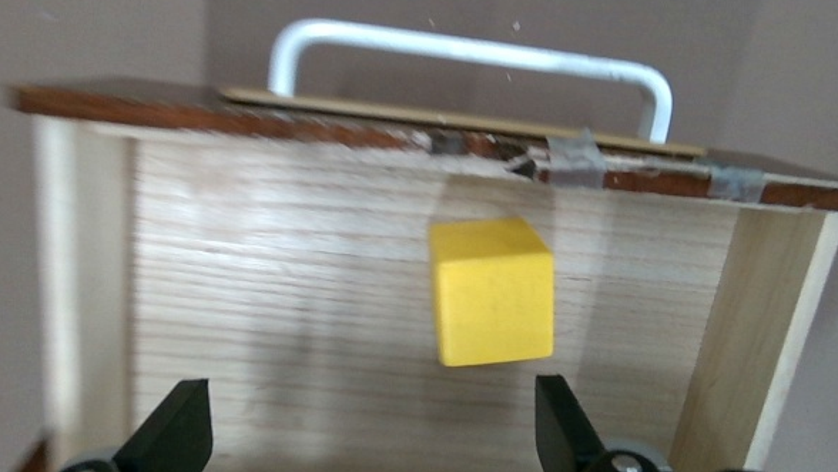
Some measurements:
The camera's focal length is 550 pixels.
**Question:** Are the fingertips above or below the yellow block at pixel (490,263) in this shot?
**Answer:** Below

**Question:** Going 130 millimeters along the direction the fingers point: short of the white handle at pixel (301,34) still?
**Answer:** No

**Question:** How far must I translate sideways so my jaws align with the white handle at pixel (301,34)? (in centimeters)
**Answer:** Left: 3.0 centimeters

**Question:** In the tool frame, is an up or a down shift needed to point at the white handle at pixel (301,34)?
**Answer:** Up

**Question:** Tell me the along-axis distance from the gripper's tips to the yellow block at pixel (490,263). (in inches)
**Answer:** 2.1 inches

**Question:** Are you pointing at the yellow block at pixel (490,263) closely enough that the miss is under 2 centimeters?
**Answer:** No

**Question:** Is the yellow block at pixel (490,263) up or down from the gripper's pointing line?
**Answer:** Up

